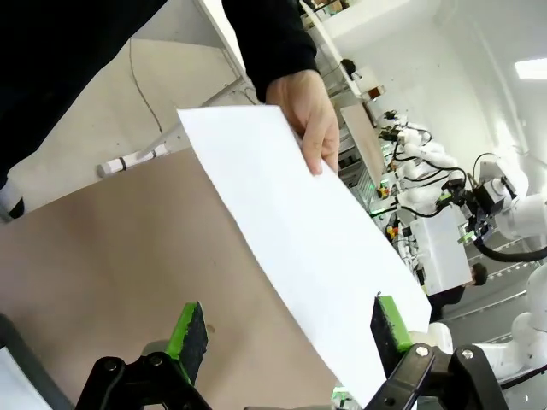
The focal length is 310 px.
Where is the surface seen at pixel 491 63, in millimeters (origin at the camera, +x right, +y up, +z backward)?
(2789, 1806, -2878)

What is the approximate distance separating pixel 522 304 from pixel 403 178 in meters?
2.671

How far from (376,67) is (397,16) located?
3.597 feet

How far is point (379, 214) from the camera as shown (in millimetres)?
2196

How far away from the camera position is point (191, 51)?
2317 mm

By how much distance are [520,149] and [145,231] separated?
456.5 centimetres

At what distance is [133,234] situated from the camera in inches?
13.92

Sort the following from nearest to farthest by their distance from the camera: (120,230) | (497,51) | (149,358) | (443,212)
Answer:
1. (149,358)
2. (120,230)
3. (443,212)
4. (497,51)

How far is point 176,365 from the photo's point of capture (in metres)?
0.089

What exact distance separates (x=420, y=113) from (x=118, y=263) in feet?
17.130

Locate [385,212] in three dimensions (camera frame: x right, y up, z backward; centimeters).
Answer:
(85.1, -4.3, -218.3)

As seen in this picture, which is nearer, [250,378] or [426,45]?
[250,378]

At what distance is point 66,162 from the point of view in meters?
1.141

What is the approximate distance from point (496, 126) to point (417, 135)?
2760 mm

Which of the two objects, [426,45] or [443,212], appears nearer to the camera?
[443,212]

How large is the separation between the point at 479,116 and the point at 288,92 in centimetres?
520.4

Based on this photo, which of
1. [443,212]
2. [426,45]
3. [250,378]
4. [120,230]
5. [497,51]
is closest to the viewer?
[120,230]

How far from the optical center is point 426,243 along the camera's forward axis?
2.231 meters

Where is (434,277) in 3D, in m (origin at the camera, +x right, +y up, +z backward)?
(1.275, -0.551, -2.133)

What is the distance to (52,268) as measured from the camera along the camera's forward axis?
0.822 feet

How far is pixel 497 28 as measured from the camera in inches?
90.86

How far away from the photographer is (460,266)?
2004 millimetres

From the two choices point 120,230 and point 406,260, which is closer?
point 120,230
